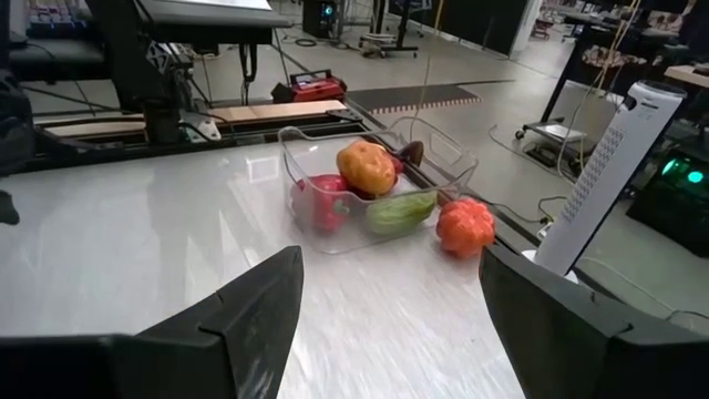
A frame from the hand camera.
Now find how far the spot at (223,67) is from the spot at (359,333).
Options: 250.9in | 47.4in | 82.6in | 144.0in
144.0in
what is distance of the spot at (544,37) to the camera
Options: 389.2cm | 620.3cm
620.3cm
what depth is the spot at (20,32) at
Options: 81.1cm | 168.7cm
81.1cm
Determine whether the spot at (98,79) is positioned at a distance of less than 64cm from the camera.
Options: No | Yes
No
